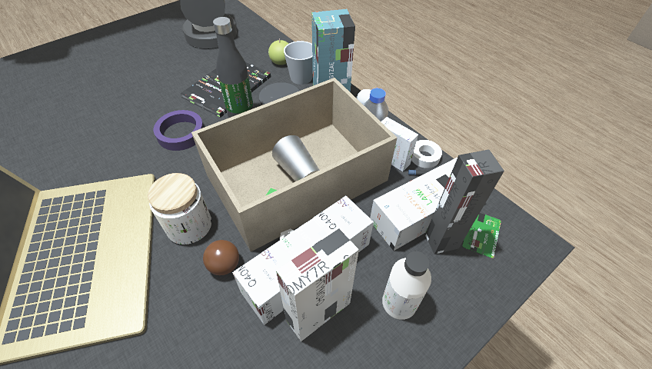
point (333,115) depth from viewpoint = 831 millimetres
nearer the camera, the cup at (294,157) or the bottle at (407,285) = the bottle
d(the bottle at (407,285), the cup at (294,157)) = 321 millimetres
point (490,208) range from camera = 721 millimetres
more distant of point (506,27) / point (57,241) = point (506,27)
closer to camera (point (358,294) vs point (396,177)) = point (358,294)
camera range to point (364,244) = 656 millimetres
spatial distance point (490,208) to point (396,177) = 185 millimetres
